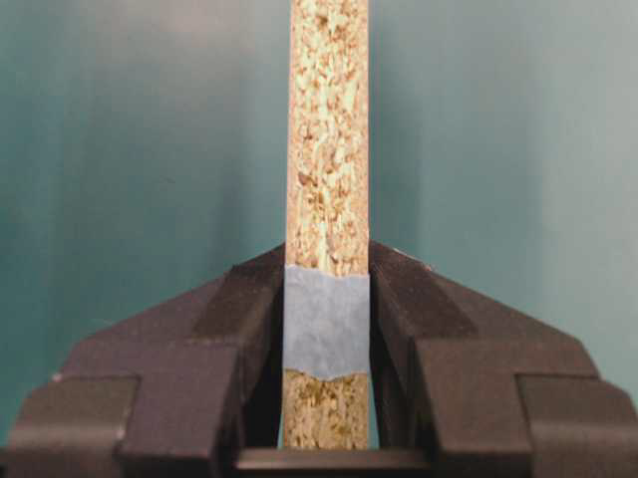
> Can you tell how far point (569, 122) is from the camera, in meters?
approximately 0.222 meters
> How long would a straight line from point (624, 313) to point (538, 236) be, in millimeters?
approximately 38 millimeters
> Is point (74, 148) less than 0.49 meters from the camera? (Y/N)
Y
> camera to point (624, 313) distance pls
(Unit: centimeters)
approximately 21.0 centimeters
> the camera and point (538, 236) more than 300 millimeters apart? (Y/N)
N
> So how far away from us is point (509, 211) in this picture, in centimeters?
approximately 21.6 centimeters
